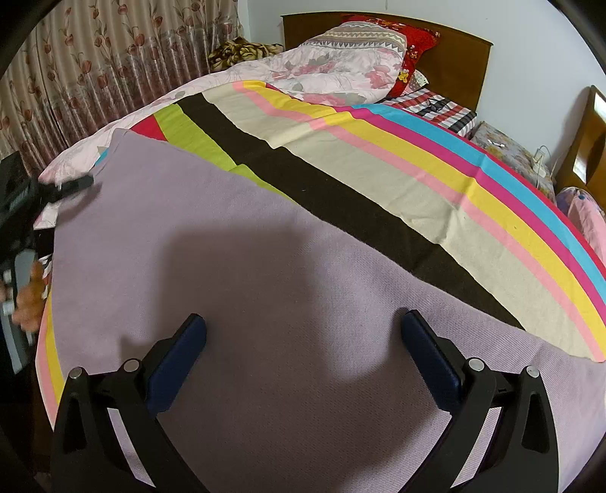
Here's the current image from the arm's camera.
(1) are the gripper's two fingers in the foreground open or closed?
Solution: open, with a gap between them
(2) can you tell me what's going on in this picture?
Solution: a gripper with dark blue pads is over a bedroom scene with a plain mauve-grey cloth, a colorful striped fabric and a bed with pillows behind, while a hand holds another gripper device at the left.
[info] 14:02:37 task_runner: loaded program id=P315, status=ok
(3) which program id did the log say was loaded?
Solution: P315
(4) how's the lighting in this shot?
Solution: it's fairly bright, with a soft shadow falling across the cloth up front.
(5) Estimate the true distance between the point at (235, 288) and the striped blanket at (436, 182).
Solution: 19.6 centimetres
